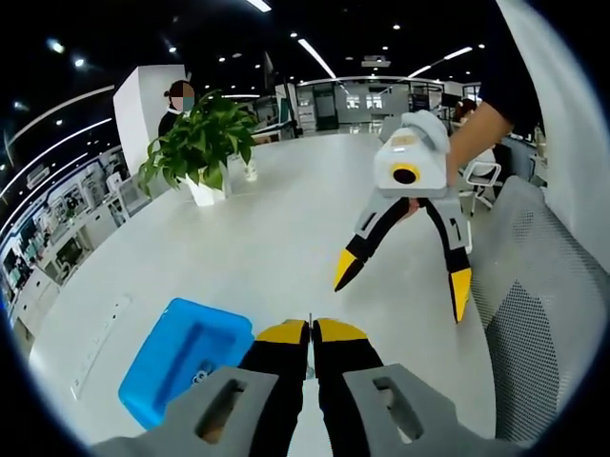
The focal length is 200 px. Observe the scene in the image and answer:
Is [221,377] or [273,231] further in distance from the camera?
[273,231]

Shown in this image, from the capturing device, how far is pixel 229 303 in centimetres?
25.6

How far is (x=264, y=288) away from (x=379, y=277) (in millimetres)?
163

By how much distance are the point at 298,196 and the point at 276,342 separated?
0.466 m

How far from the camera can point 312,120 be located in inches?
213.39

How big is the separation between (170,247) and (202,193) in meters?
0.216

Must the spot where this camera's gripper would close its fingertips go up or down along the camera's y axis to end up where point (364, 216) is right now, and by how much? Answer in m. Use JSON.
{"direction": "up", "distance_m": 0.073}

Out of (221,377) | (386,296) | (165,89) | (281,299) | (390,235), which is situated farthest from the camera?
(165,89)

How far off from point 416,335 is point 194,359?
26.0 cm

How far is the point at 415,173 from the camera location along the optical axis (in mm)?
157

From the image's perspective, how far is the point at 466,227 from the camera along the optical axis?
154 millimetres

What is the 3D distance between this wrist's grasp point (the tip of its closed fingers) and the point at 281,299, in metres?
0.148

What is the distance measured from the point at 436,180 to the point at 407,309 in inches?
5.96

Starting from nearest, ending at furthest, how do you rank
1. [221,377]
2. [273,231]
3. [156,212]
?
1. [221,377]
2. [273,231]
3. [156,212]

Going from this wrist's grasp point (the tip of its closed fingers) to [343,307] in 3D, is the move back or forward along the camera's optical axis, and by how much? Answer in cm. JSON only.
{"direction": "forward", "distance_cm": 11.3}

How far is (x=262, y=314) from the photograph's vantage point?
0.235 m

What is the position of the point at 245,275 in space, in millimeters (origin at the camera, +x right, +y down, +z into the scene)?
(-100, 74, 301)

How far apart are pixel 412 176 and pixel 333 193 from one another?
13.82 inches

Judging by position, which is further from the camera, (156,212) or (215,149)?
(156,212)

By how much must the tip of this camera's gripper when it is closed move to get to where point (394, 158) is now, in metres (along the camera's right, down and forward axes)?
(0.072, -0.121, 0.043)

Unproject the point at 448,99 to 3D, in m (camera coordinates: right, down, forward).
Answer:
(3.232, -3.000, 3.058)

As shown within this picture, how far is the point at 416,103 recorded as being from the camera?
14.052 feet

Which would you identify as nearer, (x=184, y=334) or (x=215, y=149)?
(x=184, y=334)

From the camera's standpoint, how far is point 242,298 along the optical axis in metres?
0.261

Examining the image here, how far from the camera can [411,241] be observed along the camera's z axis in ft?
1.013

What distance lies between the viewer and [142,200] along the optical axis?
69.23 inches

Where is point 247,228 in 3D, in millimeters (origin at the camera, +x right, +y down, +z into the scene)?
(-133, 0, 423)
